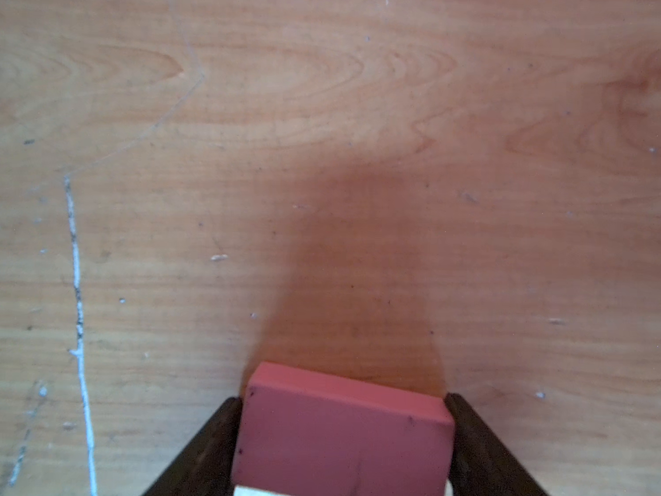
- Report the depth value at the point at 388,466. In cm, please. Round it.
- 8 cm
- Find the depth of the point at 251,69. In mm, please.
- 107 mm
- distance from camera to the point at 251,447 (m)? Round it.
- 0.08 m
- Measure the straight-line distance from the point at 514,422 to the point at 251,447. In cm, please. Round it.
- 8 cm
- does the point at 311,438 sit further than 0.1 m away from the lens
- No
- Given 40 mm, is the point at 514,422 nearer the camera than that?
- No
